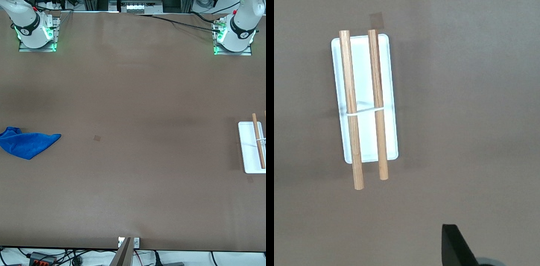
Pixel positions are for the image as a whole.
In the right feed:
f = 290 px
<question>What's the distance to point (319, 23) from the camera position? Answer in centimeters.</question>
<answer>About 50.6cm.</answer>
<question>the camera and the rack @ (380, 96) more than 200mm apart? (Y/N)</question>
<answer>Y.</answer>
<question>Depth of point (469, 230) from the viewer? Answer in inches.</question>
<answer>About 25.1in.</answer>
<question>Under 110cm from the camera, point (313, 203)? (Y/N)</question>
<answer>Y.</answer>
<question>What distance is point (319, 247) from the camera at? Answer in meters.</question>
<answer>About 0.605m.</answer>
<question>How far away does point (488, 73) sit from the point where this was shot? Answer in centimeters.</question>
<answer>About 56.8cm.</answer>
